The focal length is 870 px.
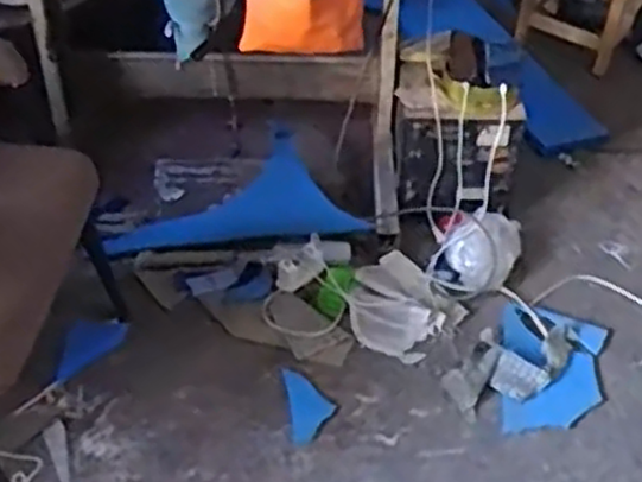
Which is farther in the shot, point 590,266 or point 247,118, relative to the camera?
point 247,118

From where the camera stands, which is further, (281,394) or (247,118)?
(247,118)

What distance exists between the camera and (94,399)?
1724 millimetres

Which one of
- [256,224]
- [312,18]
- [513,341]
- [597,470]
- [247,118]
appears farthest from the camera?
[247,118]

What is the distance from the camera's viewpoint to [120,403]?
1.725 m

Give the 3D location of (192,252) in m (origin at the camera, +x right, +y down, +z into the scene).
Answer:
(-0.288, 0.023, 1.961)

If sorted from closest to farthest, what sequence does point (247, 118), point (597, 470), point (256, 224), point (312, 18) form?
point (312, 18) → point (597, 470) → point (256, 224) → point (247, 118)

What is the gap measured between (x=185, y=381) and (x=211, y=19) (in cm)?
70.9

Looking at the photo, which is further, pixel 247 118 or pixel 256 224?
pixel 247 118

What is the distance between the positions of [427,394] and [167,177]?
2.717ft

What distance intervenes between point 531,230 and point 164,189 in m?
0.943

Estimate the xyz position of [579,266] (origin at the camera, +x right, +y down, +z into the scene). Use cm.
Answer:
(58.8, 5.6, 197.2)

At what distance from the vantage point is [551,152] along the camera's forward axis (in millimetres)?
2213

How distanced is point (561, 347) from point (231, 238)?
2.474ft

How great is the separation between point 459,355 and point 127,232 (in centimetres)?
81.4

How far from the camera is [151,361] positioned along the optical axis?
1.790 m

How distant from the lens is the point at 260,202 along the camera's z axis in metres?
1.973

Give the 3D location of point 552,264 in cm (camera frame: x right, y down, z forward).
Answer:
(52.9, 5.1, 198.4)

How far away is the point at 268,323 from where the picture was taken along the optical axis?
6.197ft

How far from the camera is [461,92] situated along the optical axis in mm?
1843

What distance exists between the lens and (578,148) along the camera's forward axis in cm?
225.7

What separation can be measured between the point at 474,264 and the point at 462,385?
29.2cm

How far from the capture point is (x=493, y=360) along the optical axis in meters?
1.774
